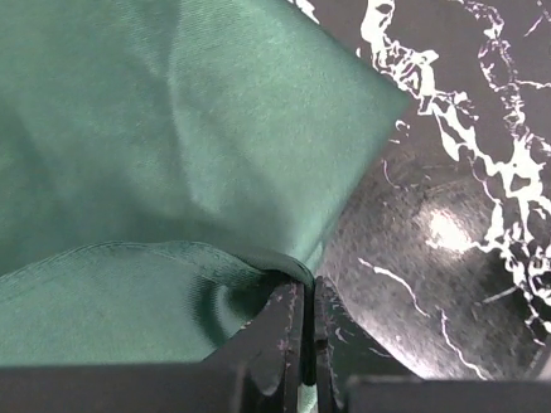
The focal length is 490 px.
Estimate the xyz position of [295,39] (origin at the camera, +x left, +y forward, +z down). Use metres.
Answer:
(-0.008, 0.179, -0.060)

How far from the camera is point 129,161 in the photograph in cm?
16.3

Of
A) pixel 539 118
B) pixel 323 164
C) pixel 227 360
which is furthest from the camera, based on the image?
pixel 539 118

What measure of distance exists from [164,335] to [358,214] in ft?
0.312

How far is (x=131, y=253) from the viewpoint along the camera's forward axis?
0.162 meters

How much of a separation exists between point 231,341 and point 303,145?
0.340ft

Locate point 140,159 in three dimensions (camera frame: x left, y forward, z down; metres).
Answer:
(0.043, 0.164, -0.015)

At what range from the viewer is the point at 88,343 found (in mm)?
148

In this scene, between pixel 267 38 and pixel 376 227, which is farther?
pixel 376 227

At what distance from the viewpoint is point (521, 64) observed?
23.9 cm

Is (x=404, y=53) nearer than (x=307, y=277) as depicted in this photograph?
No

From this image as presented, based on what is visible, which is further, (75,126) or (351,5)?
(351,5)

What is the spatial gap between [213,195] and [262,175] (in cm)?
1.9

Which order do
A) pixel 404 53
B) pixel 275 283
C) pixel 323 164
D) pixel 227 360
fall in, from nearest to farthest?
pixel 227 360 < pixel 275 283 < pixel 323 164 < pixel 404 53

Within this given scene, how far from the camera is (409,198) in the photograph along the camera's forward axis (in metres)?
0.219

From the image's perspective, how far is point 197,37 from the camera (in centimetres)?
16.7

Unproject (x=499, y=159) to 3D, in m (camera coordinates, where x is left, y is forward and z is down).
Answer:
(-0.114, 0.241, -0.024)

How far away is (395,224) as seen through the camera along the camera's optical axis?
0.714 feet

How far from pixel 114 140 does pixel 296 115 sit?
63 millimetres

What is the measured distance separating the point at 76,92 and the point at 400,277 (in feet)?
0.498

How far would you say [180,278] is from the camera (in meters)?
0.161

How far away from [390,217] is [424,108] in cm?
5.1

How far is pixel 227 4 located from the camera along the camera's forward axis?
6.64 inches
